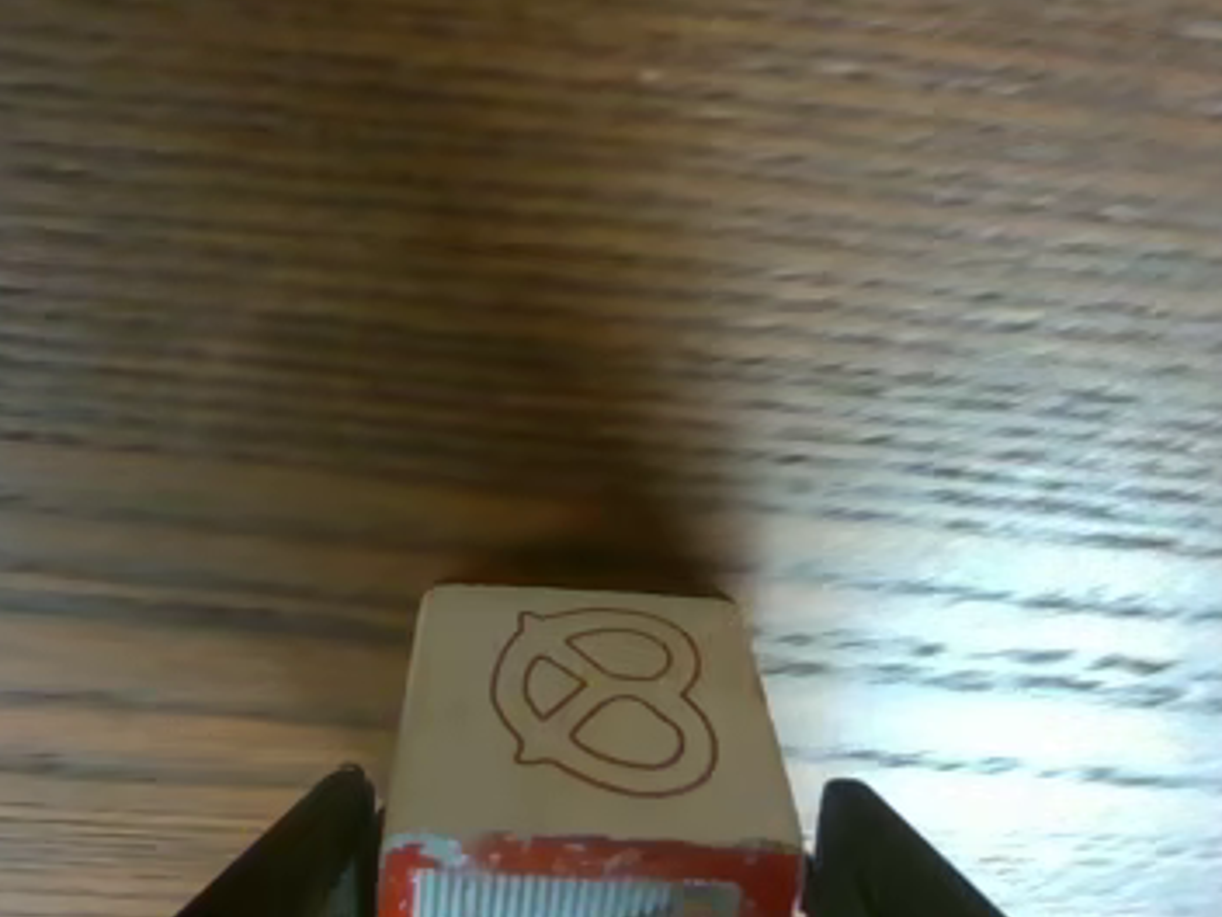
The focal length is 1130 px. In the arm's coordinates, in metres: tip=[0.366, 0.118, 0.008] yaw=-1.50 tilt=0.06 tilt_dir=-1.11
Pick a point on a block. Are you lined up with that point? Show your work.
Block: at (588, 873)
Going straight down, the gripper lands at: (588, 834)
Offset right in the image ≈ -0.001 m
Offset up in the image ≈ 0.011 m, after correcting for the viewing angle (in raw pixels, the point is below the landing spot)
Image right, in the arm's axes = (cos(yaw), sin(yaw)) = (cos(-1.50), sin(-1.50)) = (0.071, -0.997)
Image up, in the arm's axes = (-sin(yaw), cos(yaw)) = (0.997, 0.071)
Move = offset right × image right + offset up × image up = -0.001 × (0.071, -0.997) + 0.011 × (0.997, 0.071) = (0.011, 0.002) m
New position = tip + move = (0.366, 0.118) + (0.011, 0.002) = (0.377, 0.120) m
Distance to move = √(0.011² + 0.002²) = 0.011 m
Lined up (within 0.02 m)? 0.011 < 0.02, so yes
